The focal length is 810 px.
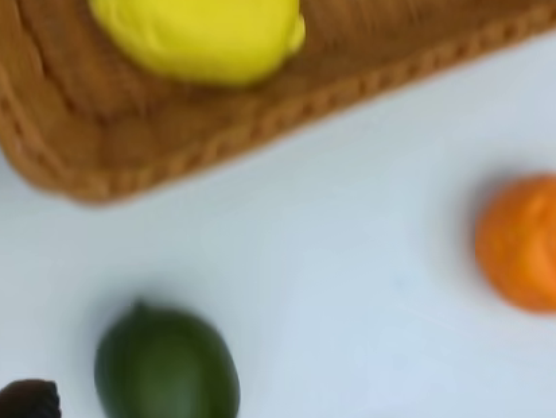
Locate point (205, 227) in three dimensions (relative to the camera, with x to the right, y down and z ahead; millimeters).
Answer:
(-34, 8, 381)

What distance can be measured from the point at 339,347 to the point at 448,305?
6.1 centimetres

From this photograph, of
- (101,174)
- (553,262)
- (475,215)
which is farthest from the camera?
(475,215)

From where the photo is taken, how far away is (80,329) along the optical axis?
0.366 metres

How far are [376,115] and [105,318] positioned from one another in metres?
0.161

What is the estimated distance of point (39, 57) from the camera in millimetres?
342

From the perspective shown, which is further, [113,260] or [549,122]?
[549,122]

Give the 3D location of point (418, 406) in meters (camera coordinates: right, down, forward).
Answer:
(0.070, 0.098, 0.405)

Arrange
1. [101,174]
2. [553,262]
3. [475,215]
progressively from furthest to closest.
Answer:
[475,215] > [553,262] > [101,174]

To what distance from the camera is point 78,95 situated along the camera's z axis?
349mm

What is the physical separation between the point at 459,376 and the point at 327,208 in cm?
11.0

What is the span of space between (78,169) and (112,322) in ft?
0.333

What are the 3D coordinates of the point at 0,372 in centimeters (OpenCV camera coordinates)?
(-11.8, 7.0, 35.8)

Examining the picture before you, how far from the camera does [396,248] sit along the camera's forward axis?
0.404m

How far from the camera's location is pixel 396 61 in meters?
0.317

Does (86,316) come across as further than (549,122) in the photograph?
No

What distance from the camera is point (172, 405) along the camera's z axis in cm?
32.1

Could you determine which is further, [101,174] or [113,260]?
[113,260]

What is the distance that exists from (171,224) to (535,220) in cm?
16.5

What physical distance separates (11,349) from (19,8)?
0.144 metres

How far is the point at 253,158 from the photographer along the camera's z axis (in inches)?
15.24

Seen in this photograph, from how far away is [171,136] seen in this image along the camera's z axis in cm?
31.7

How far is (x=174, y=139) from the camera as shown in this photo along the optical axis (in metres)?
0.313
